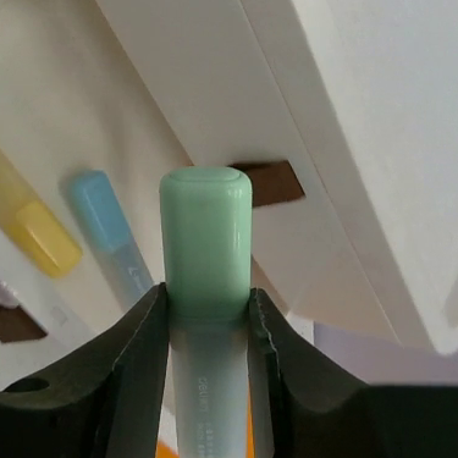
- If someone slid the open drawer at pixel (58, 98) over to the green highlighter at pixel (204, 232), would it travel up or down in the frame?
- Down
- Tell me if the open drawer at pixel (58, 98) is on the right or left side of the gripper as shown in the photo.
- Left
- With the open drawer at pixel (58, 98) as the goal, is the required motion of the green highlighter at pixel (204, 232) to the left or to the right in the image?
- Left
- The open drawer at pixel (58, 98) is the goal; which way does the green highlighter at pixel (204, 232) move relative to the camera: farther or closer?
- Farther
